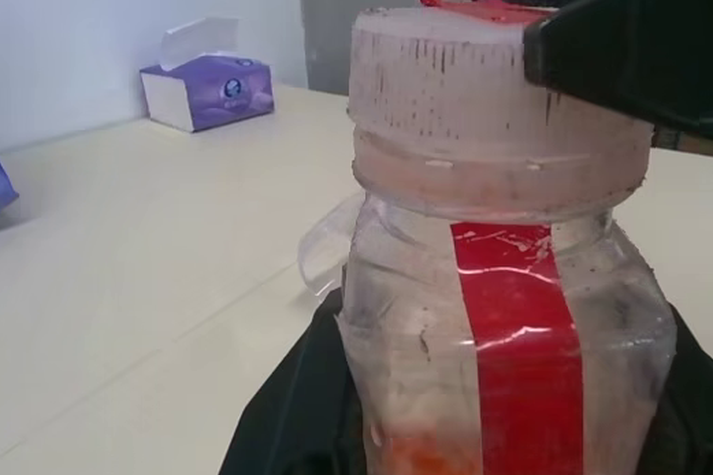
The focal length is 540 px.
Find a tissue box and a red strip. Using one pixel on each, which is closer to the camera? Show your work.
Tissue box: pixel (212, 91), depth ≈ 60.8 cm
Red strip: pixel (528, 360), depth ≈ 5.7 cm
Compare the depths: 5.7 < 60.8
Closer: red strip
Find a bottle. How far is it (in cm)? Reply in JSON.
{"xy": [508, 322], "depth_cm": 5.8}
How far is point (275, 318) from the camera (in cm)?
31.2
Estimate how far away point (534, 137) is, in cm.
5.7
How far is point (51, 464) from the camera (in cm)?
22.1
